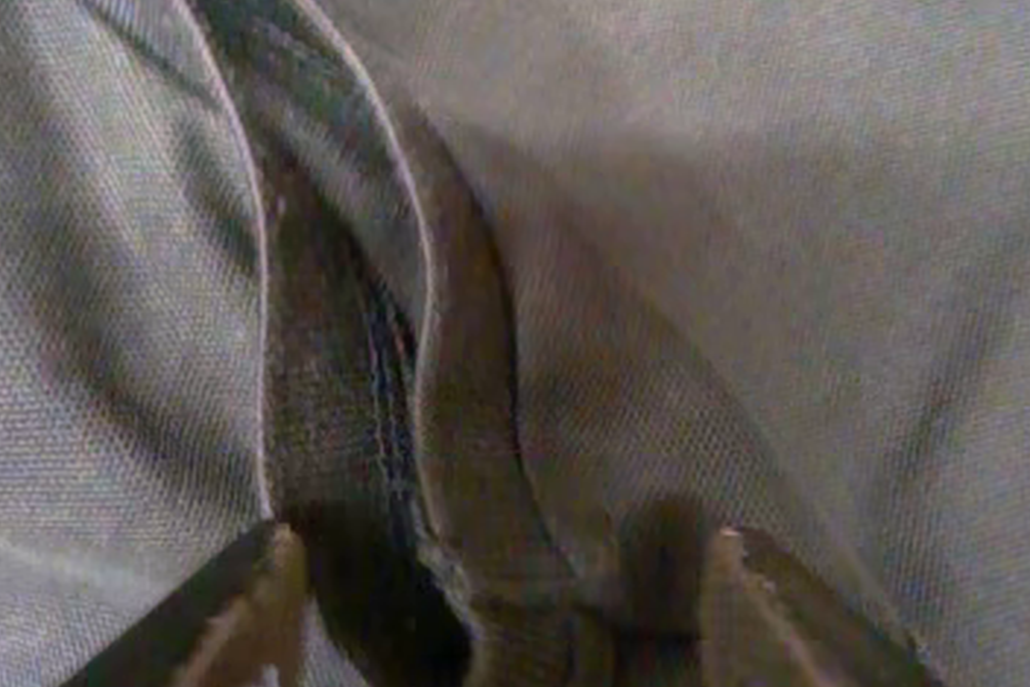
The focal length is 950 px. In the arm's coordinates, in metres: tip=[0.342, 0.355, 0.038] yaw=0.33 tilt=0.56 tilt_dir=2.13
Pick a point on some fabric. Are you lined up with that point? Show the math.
Fabric: pixel (891, 16)
Spot straight below the gripper: (514, 550)
Gap right in the picture ≈ 0.051 m
Gap up in the picture ≈ 0.071 m
Picture right, in the arm's axes = (cos(yaw), sin(yaw)) = (cos(0.33), sin(0.33)) = (0.946, 0.324)
Picture up, in the arm's axes = (-sin(yaw), cos(yaw)) = (-0.324, 0.946)
Move = gap right × picture right + gap up × picture up = 0.051 × (0.946, 0.324) + 0.071 × (-0.324, 0.946) = (0.025, 0.084) m
Target = tip + move = (0.342, 0.355) + (0.025, 0.084) = (0.367, 0.439) m
Distance to move = √(0.025² + 0.084²) = 0.088 m
Lined up (within 0.02 m)? 0.088 ≥ 0.02, so no
